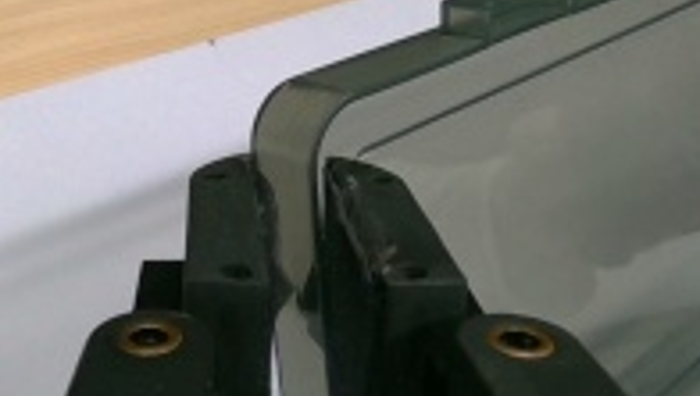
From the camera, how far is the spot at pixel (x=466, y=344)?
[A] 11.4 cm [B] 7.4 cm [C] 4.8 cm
[B]
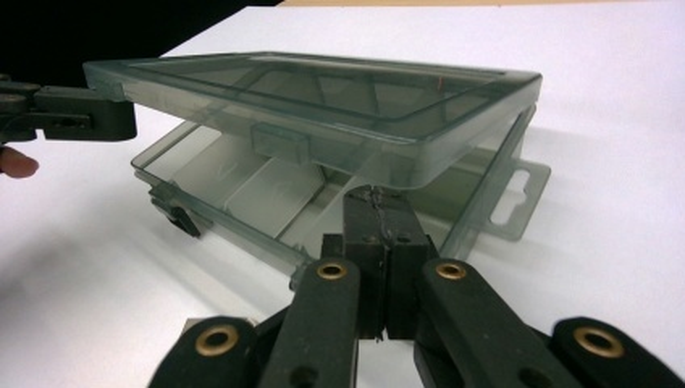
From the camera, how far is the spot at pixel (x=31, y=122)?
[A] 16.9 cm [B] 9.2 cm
[A]
